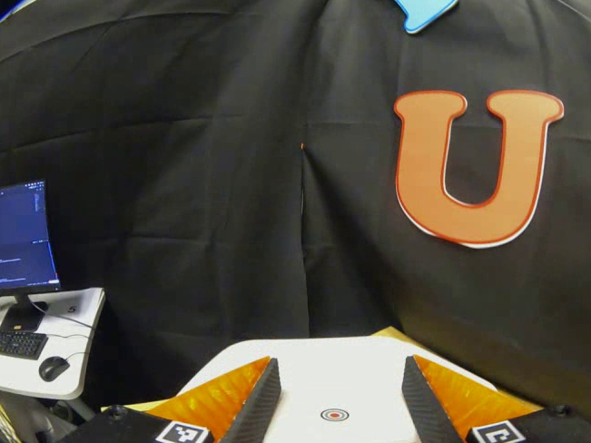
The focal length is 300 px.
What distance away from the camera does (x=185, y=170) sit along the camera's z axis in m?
0.695

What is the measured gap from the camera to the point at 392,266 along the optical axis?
0.536 m

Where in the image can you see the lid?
(332, 382)

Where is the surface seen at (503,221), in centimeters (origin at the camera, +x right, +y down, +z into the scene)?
(29.6, -0.5, 34.0)

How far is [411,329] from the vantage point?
1.813ft

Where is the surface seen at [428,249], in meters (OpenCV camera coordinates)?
(0.227, 0.053, 0.459)

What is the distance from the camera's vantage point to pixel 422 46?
0.429 m

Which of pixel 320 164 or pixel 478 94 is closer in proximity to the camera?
pixel 478 94

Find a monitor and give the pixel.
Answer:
(1, 237)

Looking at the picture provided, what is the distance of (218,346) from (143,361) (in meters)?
0.369

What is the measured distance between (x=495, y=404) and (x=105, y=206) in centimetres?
89.8

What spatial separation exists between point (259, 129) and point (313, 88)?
180 millimetres

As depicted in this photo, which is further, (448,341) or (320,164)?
(320,164)

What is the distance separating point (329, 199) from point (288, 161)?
0.499 ft

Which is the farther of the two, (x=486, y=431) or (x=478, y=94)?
(x=478, y=94)

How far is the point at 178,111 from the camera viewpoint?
64.9 centimetres

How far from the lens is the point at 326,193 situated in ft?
2.275

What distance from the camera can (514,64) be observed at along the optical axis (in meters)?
0.287

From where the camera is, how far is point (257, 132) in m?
0.684

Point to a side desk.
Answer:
(69, 337)
